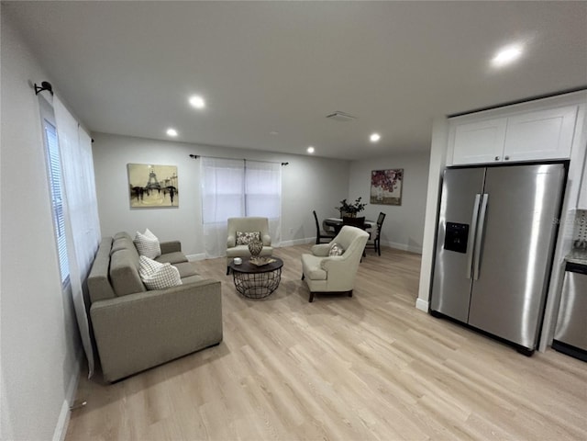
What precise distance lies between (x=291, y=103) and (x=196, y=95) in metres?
0.92

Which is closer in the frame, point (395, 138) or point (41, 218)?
point (41, 218)

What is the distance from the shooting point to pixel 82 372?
1989 millimetres

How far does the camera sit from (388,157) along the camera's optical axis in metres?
6.27

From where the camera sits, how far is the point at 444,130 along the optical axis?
278 centimetres

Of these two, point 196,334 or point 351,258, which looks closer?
point 196,334

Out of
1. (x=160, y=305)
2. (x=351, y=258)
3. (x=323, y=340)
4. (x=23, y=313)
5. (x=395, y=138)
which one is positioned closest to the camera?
(x=23, y=313)

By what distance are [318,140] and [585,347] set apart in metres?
4.07

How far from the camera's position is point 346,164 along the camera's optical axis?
23.8 feet

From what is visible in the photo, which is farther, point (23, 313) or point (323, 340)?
point (323, 340)

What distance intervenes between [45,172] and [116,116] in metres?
1.72

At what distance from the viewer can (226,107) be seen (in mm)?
2633

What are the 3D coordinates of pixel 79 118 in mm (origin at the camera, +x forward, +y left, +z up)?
(3037, 2732, 1293)

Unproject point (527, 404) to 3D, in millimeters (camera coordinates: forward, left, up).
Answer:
(1770, -1742, -1367)

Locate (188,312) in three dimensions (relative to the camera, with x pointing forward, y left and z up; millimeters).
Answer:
(2145, 946, -830)

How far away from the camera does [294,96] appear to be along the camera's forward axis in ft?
7.50

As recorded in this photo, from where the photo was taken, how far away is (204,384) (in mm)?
1893

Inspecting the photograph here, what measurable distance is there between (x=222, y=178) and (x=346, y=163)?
3871mm

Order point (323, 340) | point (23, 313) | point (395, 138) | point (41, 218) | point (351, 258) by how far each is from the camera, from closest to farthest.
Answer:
1. point (23, 313)
2. point (41, 218)
3. point (323, 340)
4. point (351, 258)
5. point (395, 138)

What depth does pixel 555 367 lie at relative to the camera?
7.04 feet

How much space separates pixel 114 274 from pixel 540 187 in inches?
149

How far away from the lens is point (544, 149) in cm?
220

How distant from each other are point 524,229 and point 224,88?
309 cm
